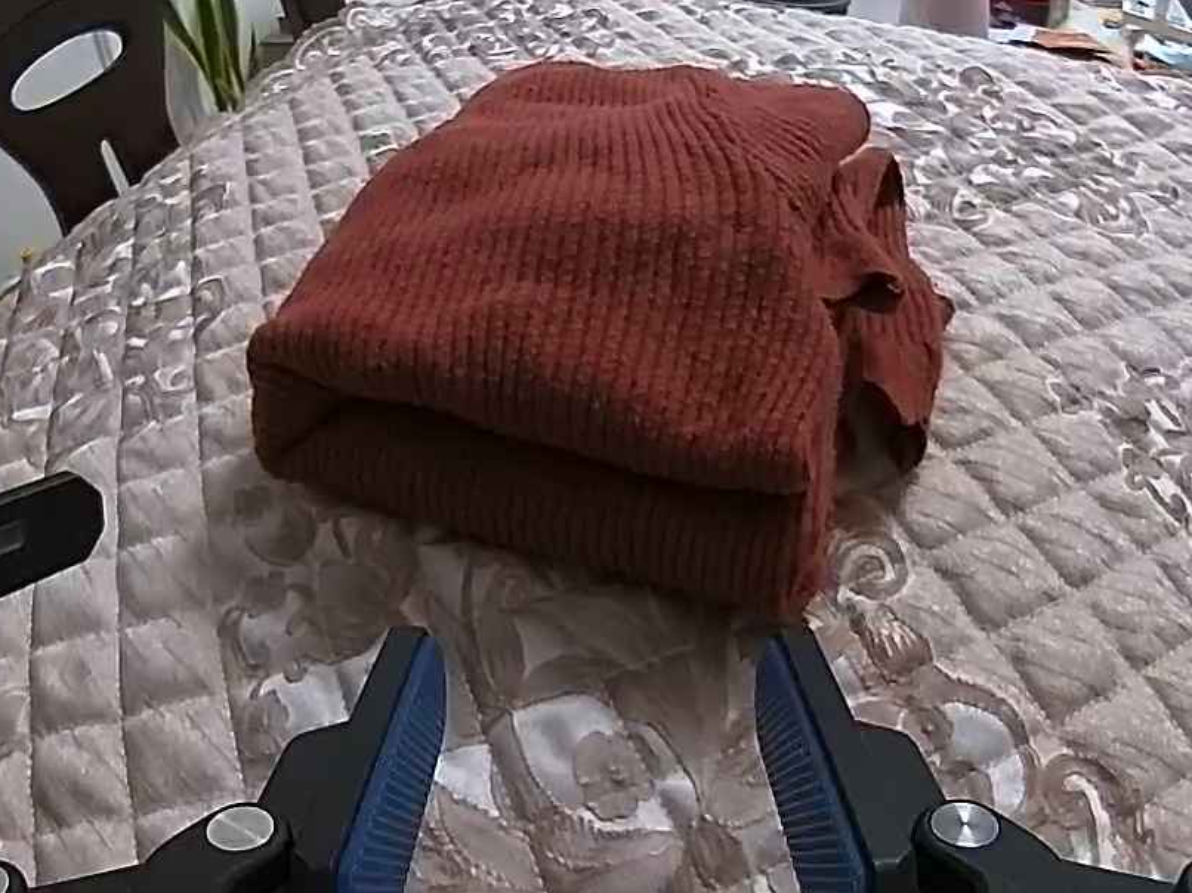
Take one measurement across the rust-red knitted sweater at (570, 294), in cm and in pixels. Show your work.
Physical span ≈ 18.3 cm
Opposite edges: (329, 235), (935, 385)
Apparent span = √((935 - 329)² + (385 - 235)²) = 624 px
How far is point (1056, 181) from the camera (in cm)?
38.1
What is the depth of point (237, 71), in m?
1.625
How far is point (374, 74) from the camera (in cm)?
53.1
